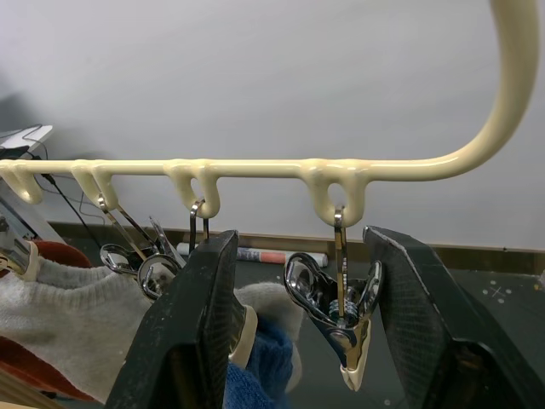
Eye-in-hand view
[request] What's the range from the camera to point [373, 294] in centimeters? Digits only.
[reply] 9.2
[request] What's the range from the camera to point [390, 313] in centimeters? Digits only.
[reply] 8.3
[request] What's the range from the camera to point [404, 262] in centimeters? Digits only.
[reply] 7.7
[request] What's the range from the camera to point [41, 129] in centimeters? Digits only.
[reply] 94.3
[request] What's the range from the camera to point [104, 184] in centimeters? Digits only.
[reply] 15.3
